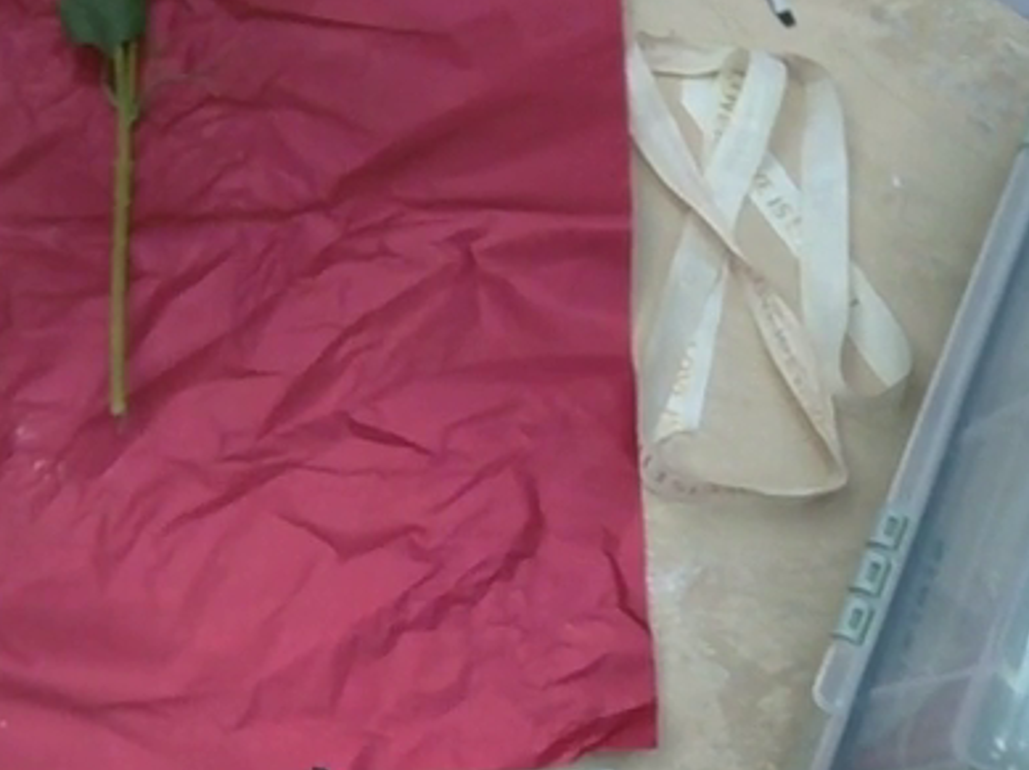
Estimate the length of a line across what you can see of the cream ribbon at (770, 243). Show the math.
Real span ≈ 23.2 cm
Endpoints: (764, 55), (779, 496)
Span in pixels = √((779 − 764)² + (496 − 55)²) = 441 px
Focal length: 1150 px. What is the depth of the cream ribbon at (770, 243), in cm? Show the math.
Distance = focal length × real span ÷ span in pixels = 1150 × 23.2 ÷ 441 = 60.5 cm
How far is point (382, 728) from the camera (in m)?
0.51
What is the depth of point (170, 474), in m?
0.52
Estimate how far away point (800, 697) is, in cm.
53.6
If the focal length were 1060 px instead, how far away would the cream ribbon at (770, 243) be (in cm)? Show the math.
Distance = focal length × real span ÷ span in pixels = 1060 × 23.2 ÷ 441 = 55.8 cm
